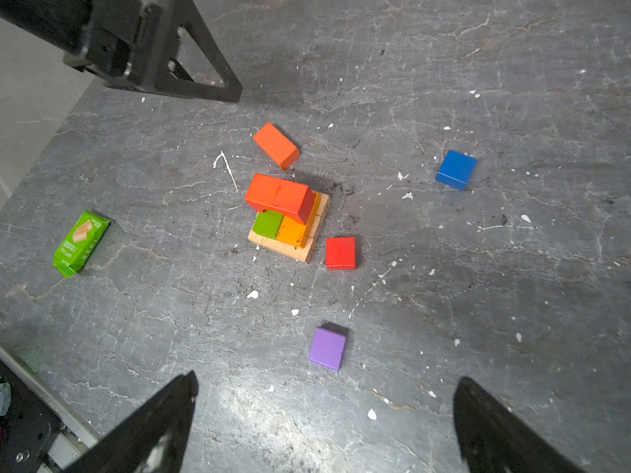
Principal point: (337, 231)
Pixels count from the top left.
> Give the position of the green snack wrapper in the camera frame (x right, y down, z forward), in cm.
-32.8, 1.3, 35.2
